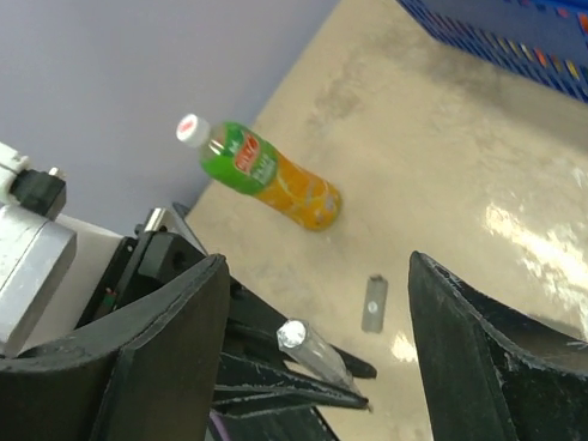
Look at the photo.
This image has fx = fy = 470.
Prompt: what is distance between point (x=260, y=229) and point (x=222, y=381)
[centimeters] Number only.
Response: 46.3

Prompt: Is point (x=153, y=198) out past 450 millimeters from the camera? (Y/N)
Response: Y

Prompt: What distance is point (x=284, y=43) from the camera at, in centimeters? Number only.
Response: 76.6

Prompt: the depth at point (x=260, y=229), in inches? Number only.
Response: 26.4

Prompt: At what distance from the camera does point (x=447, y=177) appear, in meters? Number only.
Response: 0.501

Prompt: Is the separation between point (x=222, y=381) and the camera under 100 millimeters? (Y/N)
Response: N

